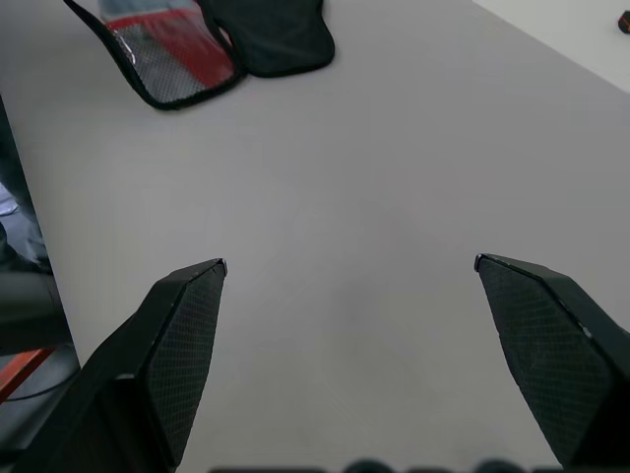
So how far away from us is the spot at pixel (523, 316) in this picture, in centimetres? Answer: 8.3 centimetres
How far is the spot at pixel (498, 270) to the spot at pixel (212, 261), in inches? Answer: 2.8 inches
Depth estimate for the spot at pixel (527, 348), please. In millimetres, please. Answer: 81 millimetres
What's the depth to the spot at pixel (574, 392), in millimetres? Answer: 66 millimetres
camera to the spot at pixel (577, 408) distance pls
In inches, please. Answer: 2.6 inches
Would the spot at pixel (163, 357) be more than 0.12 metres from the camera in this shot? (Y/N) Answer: N
